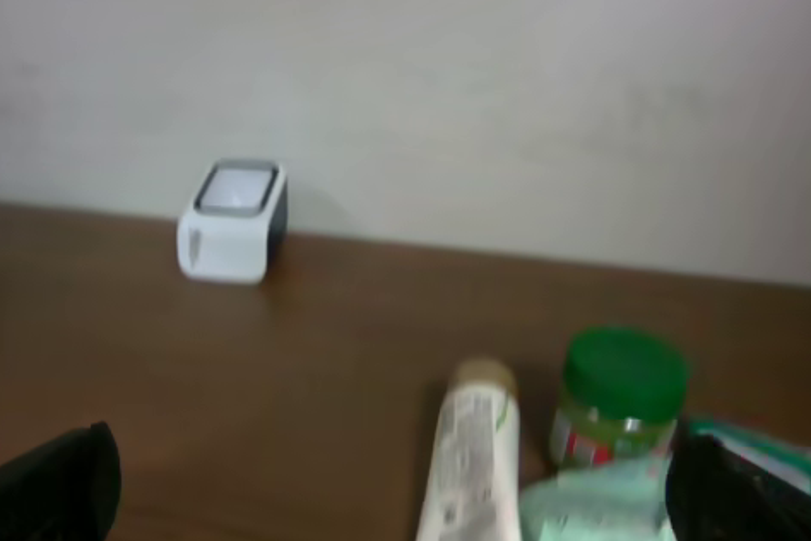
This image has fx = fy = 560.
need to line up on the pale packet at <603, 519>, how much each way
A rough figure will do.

Jog 10 centimeters right and 13 centimeters down.

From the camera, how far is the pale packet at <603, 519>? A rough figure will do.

It's 24 centimeters away.

